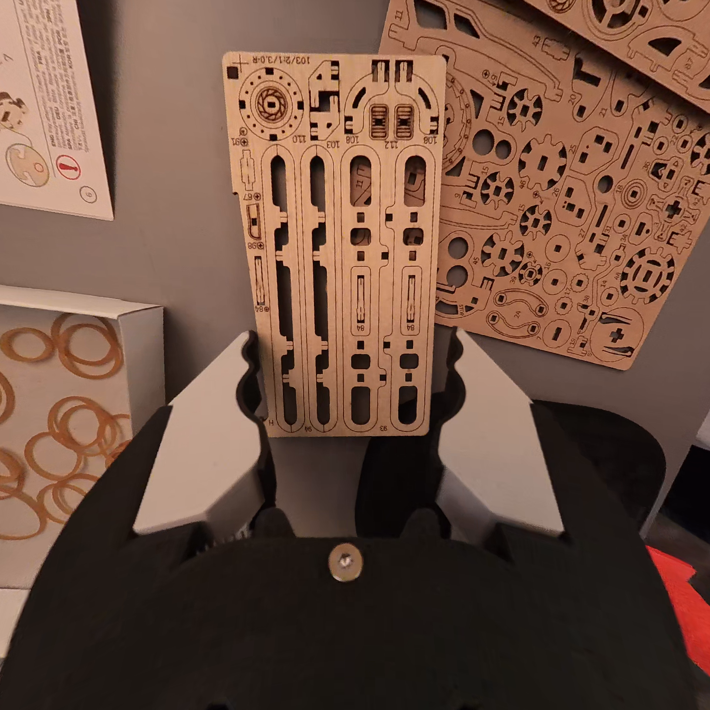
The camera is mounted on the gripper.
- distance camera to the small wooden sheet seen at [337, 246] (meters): 0.13
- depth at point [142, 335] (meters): 0.13
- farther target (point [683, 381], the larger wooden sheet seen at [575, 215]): point [683, 381]
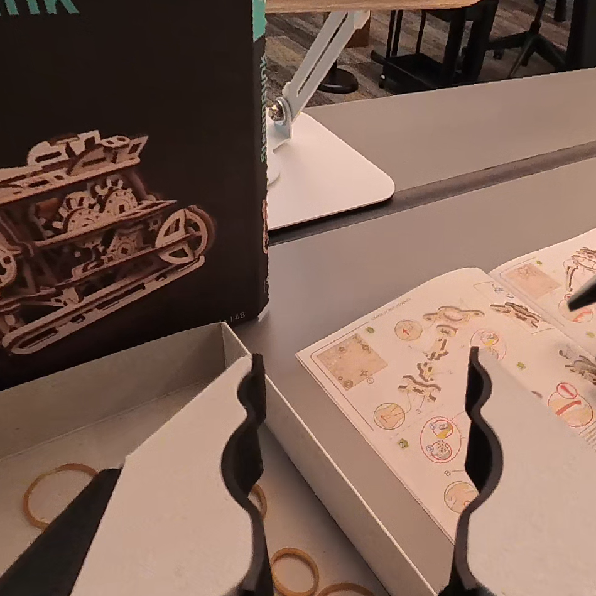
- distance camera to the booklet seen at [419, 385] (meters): 0.24
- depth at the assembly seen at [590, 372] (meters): 0.25
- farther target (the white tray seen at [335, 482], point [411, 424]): point [411, 424]
